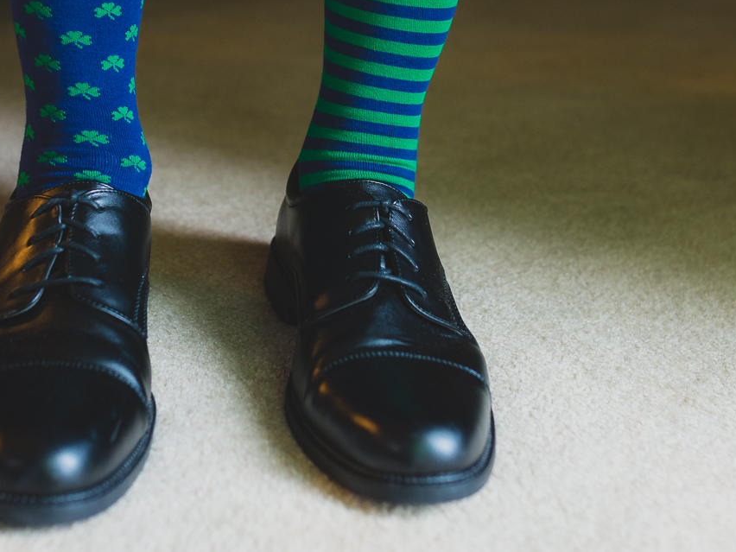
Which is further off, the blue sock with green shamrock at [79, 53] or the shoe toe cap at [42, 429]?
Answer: blue sock with green shamrock
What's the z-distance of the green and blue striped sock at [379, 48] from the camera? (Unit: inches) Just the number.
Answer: 30.3
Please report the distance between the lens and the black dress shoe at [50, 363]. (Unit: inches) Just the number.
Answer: 25.5
